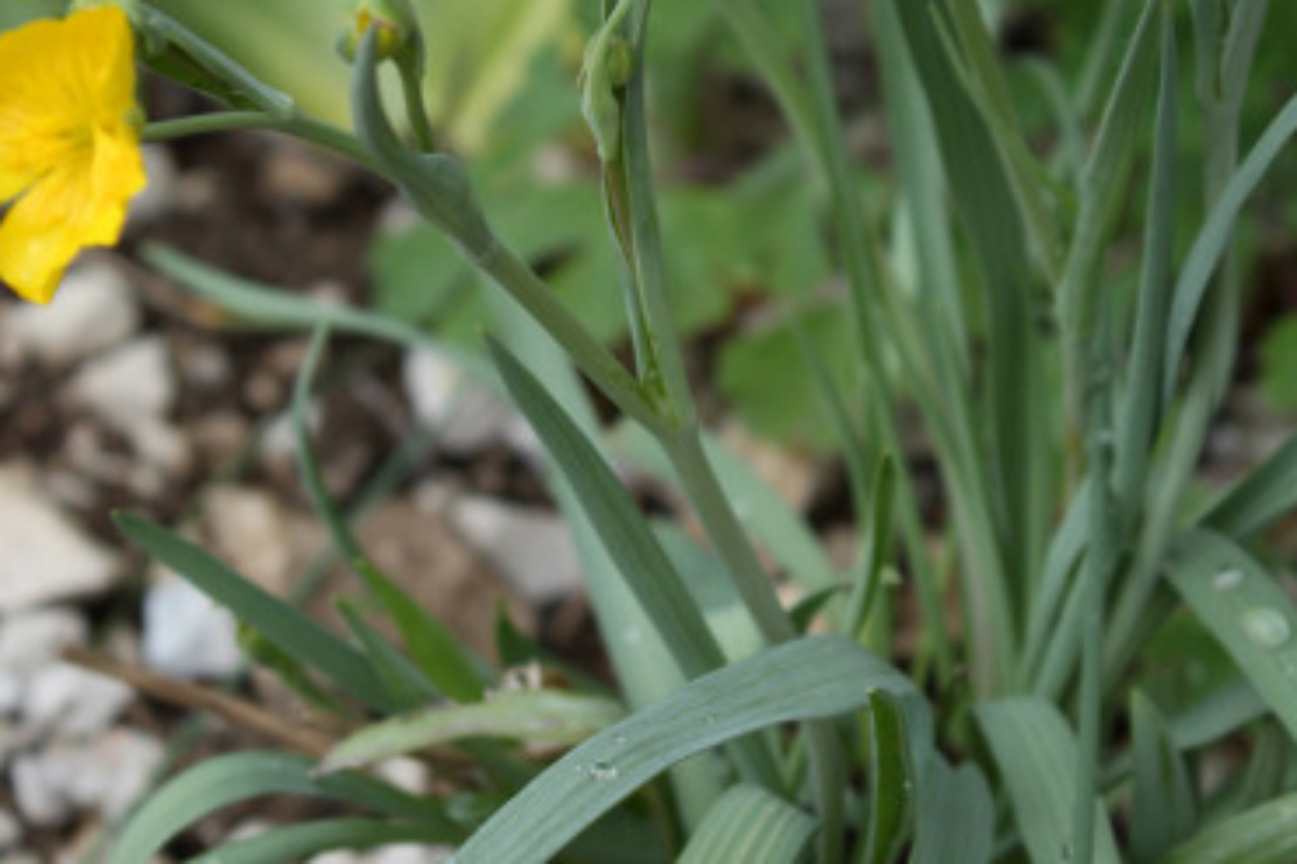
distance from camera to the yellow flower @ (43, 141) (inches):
10.1
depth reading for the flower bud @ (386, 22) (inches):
10.3
